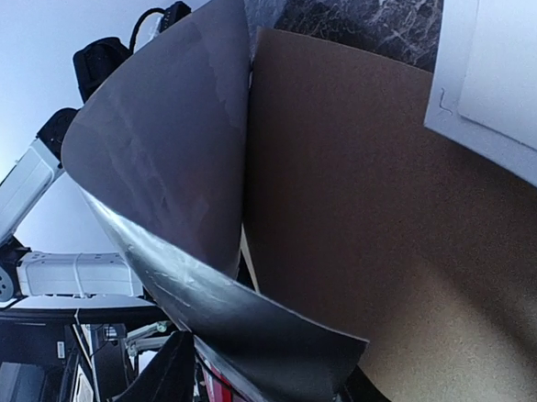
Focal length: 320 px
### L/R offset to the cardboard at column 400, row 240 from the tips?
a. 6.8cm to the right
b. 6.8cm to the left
a. 6.8cm to the right

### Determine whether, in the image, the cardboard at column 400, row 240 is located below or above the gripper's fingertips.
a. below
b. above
b. above

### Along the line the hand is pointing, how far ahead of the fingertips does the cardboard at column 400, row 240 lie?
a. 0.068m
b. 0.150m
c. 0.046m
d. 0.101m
c. 0.046m

